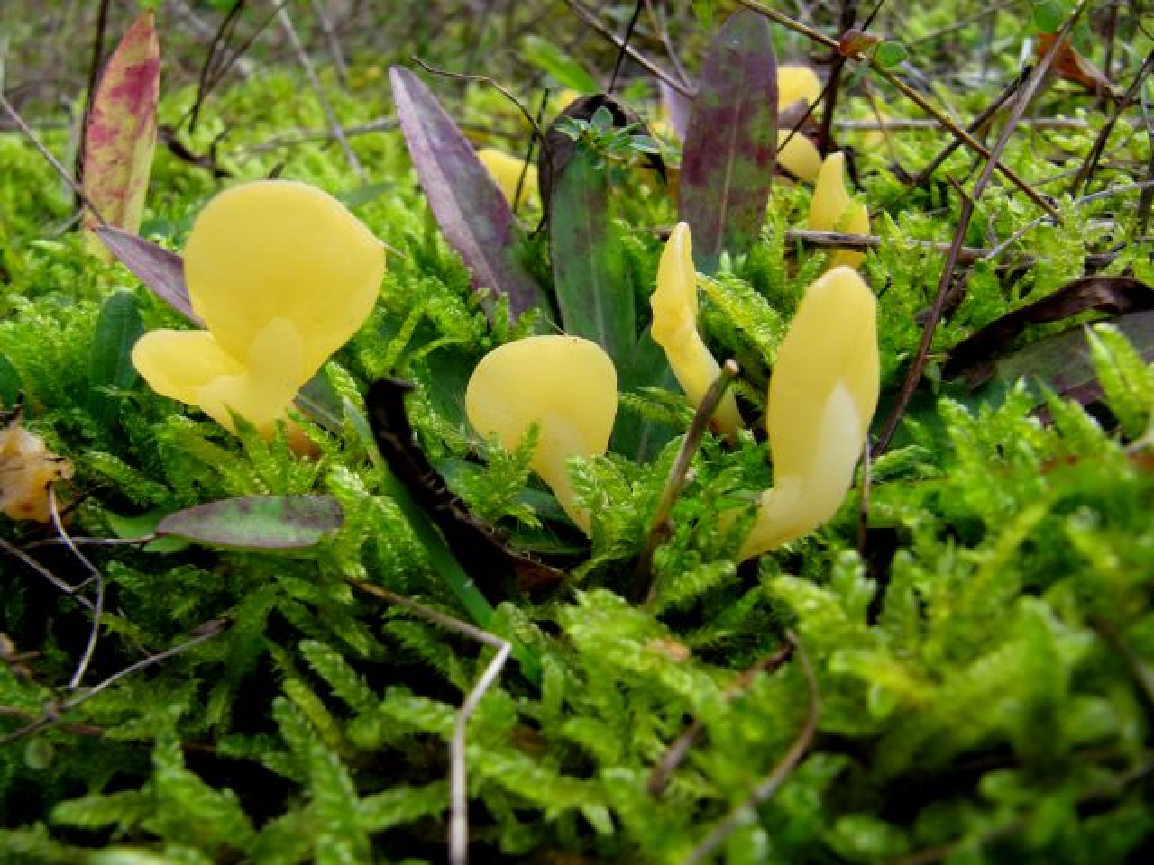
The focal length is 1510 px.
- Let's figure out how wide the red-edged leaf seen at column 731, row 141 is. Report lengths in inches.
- Probably around 0.5 in.
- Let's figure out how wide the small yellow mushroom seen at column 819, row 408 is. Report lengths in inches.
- Probably around 0.4 in.
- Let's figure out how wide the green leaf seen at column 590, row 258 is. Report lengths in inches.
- Probably around 0.4 in.
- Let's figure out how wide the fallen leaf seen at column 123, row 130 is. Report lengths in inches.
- Probably around 0.5 in.
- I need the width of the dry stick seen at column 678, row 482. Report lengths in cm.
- Maybe 0.2 cm.
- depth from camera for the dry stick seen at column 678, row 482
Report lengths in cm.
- That's 16.3 cm.
